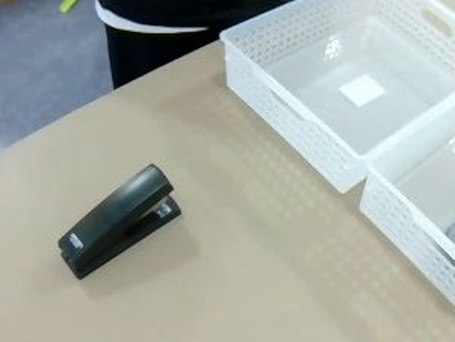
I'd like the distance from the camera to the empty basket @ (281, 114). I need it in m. 0.557 m, roughly.
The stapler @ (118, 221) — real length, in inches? I'd put the stapler @ (118, 221) at 4.6 in.
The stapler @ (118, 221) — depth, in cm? The camera is 47.4 cm from the stapler @ (118, 221).
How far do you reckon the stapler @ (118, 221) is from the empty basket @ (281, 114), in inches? That's roughly 8.2 in.
